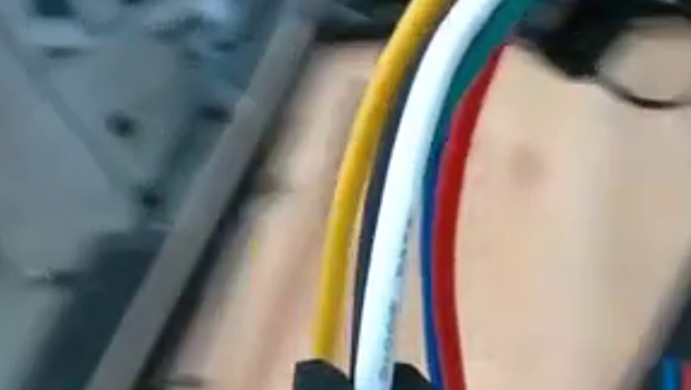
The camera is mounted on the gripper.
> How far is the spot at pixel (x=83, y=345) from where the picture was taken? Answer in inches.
36.7 inches.
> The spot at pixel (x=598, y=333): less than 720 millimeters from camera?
Yes.
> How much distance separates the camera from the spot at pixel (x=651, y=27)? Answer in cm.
62.7 centimeters.
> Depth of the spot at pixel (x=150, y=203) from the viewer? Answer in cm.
202.0 centimeters.
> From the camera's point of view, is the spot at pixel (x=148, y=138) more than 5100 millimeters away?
No.
